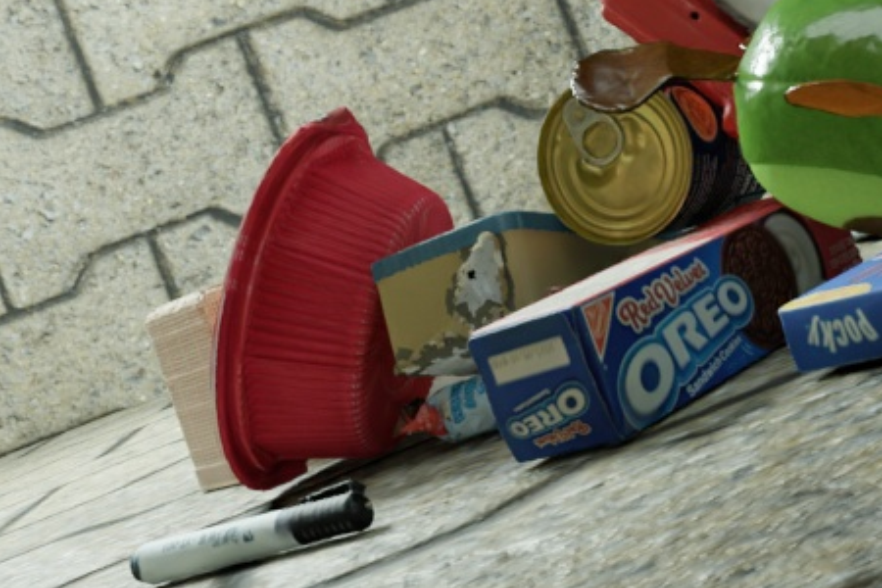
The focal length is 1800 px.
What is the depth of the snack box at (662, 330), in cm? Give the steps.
Edge pixels: (493, 412), (854, 243)
Real size parallel to the image plane ≈ 16.3 cm
Size in pixels = √((854 − 493)² + (412 − 243)²) = 399 px
Distance from the camera = focal length × real size / size in pixels = 1800 × 16.3 / 399 = 73.5 cm
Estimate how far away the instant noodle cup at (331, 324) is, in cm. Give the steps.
Edge pixels: (348, 110), (251, 489)
Real size parallel to the image plane ≈ 19.3 cm
Size in pixels = √((348 − 251)² + (489 − 110)²) = 391 px
Distance from the camera = focal length × real size / size in pixels = 1800 × 19.3 / 391 = 88.8 cm
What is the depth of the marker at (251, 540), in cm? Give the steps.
Edge pixels: (132, 576), (370, 501)
Real size parallel to the image plane ≈ 9.9 cm
Size in pixels = √((370 − 132)² + (576 − 501)²) = 250 px
Distance from the camera = focal length × real size / size in pixels = 1800 × 9.9 / 250 = 71.3 cm
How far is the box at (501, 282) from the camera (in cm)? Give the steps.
Edge pixels: (393, 350), (640, 248)
Real size parallel to the image plane ≈ 12.7 cm
Size in pixels = √((640 − 393)² + (350 − 248)²) = 267 px
Distance from the camera = focal length × real size / size in pixels = 1800 × 12.7 / 267 = 85.6 cm
